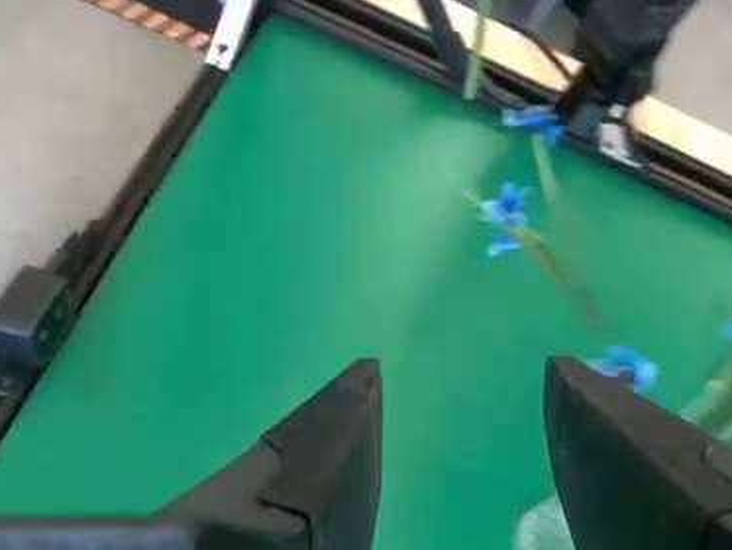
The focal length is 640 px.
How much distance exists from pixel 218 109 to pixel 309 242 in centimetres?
15.7

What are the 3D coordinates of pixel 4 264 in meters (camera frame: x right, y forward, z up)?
(-0.698, 1.261, 0.021)

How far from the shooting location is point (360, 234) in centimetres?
55.6

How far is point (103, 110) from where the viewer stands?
154.1 centimetres

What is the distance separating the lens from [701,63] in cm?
271.1

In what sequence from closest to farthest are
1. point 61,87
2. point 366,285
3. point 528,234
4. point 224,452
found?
point 224,452 → point 366,285 → point 528,234 → point 61,87

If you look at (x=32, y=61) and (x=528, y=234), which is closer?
(x=528, y=234)

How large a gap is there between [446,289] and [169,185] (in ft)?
0.806

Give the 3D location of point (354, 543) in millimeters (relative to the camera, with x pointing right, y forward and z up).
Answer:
(-1, 77, -32)

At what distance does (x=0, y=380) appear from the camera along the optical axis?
1.314 ft

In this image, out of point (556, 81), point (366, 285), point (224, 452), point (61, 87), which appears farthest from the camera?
point (61, 87)

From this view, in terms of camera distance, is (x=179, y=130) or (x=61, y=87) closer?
(x=179, y=130)

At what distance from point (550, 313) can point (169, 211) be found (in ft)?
1.120

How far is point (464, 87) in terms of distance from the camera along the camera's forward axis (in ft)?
2.277

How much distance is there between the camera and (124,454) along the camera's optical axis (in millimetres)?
401

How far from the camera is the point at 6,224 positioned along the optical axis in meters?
1.306

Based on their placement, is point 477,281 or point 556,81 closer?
point 477,281

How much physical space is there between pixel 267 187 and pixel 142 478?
10.22 inches

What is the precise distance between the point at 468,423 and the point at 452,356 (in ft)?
0.186

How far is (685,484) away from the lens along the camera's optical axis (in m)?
0.062

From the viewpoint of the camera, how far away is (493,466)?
47.6 centimetres

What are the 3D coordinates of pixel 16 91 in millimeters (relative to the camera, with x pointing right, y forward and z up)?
(-799, 1495, 421)

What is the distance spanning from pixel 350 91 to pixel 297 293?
0.253 m
